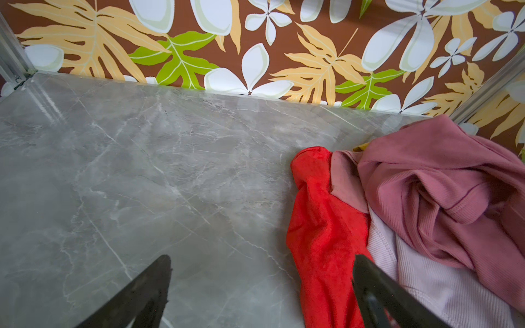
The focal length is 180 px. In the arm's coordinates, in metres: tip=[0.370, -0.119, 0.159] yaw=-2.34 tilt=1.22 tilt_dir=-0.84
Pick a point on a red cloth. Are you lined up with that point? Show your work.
Red cloth: at (320, 227)
Where the gripper would land if lowered vertically: (232, 310)
Offset right in the image: about 0.091 m
Offset up in the image: about 0.067 m
Image right, in the arm's axes = (cos(yaw), sin(yaw)) = (cos(-2.34), sin(-2.34)) = (-0.696, -0.718)
Image up, in the arm's axes = (-sin(yaw), cos(yaw)) = (0.718, -0.696)
Move = offset right * image right + offset up * image up = 0.091 * (-0.696, -0.718) + 0.067 * (0.718, -0.696) = (-0.015, -0.112) m
Target = tip + move = (0.370, -0.119) + (-0.015, -0.112) = (0.355, -0.231) m
Length of the move = sqrt((-0.015)^2 + (-0.112)^2) = 0.113 m
Lined up (within 0.02 m)? 0.113 >= 0.02, so no
